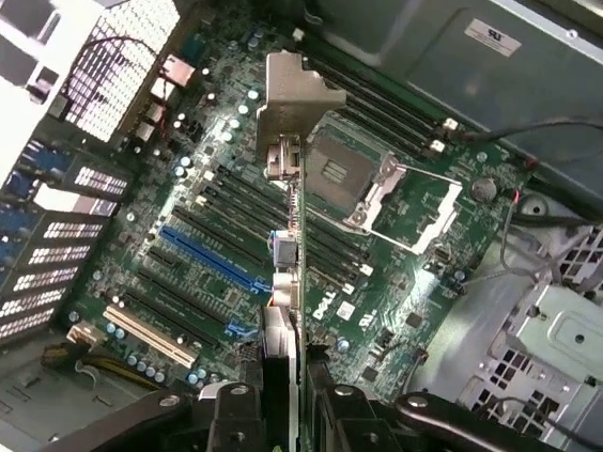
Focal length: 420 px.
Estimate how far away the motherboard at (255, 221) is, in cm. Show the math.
Actual span ≈ 30.3 cm
Endpoints: (125, 146), (439, 327)
Apparent span = √((439 − 125)² + (327 − 146)²) = 362 px
Distance = focal length × actual span / apparent span = 420 × 30.3 / 362 = 35.2 cm
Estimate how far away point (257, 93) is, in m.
0.35
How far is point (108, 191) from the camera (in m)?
0.33
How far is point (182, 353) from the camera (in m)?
0.35
